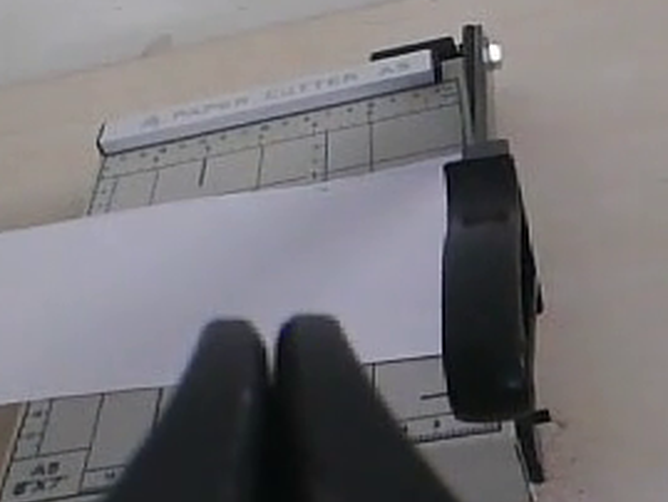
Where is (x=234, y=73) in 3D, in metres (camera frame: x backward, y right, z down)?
(-0.690, -0.057, -0.101)

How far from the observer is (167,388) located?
0.450m

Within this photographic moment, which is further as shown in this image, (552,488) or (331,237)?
(331,237)

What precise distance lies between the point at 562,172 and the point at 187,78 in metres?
0.252

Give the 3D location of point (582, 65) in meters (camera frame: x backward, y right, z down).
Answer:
(-0.597, 0.121, -0.090)

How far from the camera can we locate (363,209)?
493 millimetres

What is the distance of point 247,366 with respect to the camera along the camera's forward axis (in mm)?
106

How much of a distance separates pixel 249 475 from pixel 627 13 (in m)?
0.570

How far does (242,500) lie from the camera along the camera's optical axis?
87mm

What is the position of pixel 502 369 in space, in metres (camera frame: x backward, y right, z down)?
(-0.274, 0.036, 0.025)

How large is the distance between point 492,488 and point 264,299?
11.4cm

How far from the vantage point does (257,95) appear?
22.62 inches

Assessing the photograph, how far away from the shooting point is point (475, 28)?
22.54 inches

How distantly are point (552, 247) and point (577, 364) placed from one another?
65mm

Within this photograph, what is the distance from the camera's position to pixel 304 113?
0.565 m

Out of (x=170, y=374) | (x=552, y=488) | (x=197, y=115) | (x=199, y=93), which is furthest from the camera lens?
(x=199, y=93)

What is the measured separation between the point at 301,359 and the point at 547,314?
0.381 meters

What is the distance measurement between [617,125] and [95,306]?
0.799ft

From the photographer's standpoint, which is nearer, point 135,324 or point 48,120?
point 135,324

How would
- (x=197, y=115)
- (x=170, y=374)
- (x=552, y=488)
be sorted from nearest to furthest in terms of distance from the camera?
(x=552, y=488)
(x=170, y=374)
(x=197, y=115)

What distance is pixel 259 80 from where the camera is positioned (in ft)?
2.214

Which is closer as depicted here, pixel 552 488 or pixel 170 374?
pixel 552 488

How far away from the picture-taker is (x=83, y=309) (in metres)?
0.497
